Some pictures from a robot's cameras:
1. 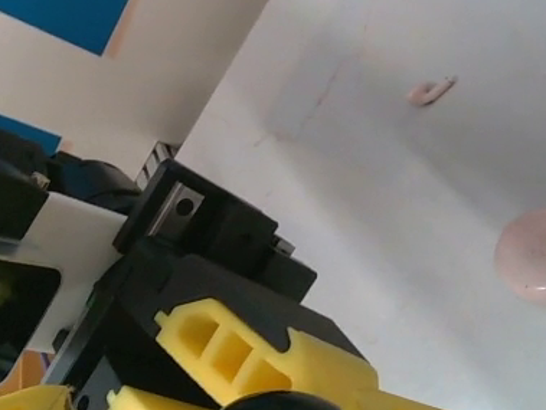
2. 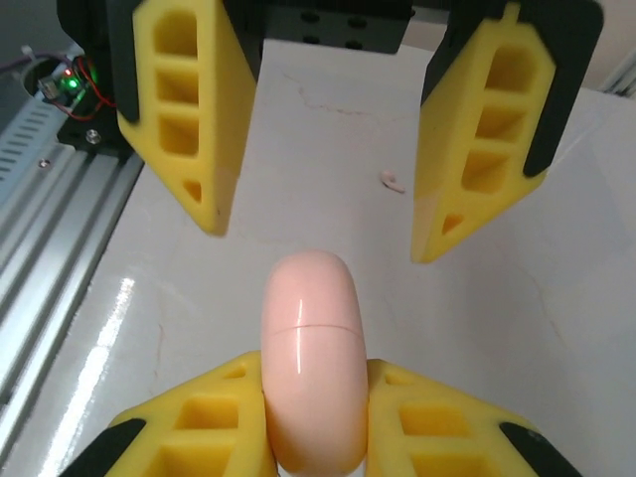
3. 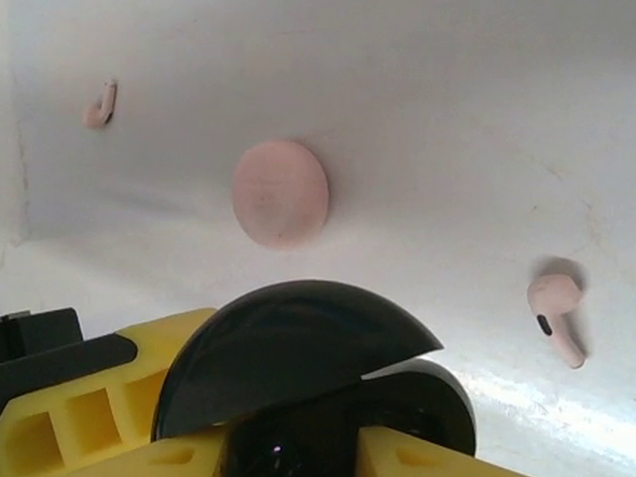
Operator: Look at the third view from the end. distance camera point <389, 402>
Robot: 8.6 centimeters
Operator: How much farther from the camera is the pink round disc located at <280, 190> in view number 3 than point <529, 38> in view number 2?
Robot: 16.1 centimeters
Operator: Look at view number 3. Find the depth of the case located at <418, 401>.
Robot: 9.1 centimeters
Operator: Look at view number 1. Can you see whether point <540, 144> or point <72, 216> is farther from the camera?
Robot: point <540, 144>
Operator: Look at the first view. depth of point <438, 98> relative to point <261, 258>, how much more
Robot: 21.6 centimeters
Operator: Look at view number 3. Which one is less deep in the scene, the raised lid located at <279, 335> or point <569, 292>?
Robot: the raised lid located at <279, 335>
